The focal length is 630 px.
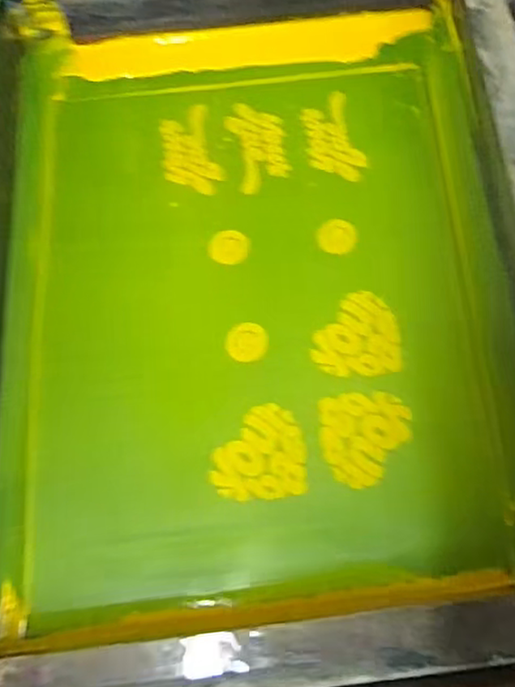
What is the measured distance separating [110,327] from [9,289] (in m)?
0.077

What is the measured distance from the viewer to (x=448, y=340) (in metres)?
0.405

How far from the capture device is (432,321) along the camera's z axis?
1.349 feet

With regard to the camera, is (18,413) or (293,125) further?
(293,125)

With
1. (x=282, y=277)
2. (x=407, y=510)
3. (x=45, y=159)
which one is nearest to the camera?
(x=407, y=510)

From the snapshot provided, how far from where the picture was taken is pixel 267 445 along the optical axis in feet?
1.297

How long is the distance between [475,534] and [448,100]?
311 millimetres

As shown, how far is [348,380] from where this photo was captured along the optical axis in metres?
0.405

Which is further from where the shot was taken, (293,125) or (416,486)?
(293,125)

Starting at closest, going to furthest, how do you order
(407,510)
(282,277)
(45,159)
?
(407,510) → (282,277) → (45,159)

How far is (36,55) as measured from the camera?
50.4 cm

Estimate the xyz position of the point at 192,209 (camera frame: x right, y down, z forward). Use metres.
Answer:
(-0.045, -0.096, 0.450)

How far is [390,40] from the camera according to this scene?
1.574 ft

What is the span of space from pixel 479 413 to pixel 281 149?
0.774ft

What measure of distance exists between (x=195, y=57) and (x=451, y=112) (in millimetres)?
209

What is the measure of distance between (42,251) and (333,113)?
0.233m

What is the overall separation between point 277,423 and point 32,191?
0.245 metres

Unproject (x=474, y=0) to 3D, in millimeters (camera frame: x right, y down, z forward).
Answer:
(159, -252, 433)

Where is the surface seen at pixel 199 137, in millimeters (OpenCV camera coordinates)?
(-42, -155, 470)

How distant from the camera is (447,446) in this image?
1.283 ft

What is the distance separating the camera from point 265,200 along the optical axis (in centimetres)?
44.8

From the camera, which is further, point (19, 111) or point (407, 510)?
point (19, 111)

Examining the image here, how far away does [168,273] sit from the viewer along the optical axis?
43.5cm
